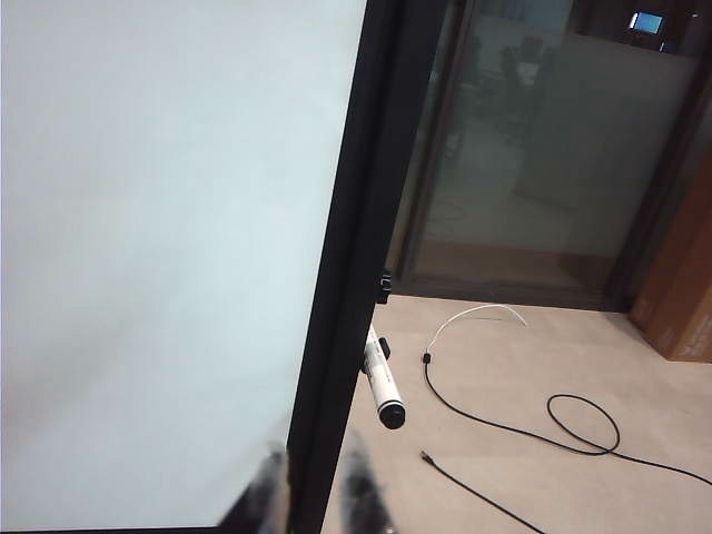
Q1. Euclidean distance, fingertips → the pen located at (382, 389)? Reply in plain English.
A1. The distance from the fingertips to the pen located at (382, 389) is 204 mm.

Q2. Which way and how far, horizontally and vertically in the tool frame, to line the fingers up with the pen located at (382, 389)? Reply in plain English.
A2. In the end effector's frame, pointing the fingers straight at the pen located at (382, 389) calls for a shift of 17 mm right and 135 mm down.

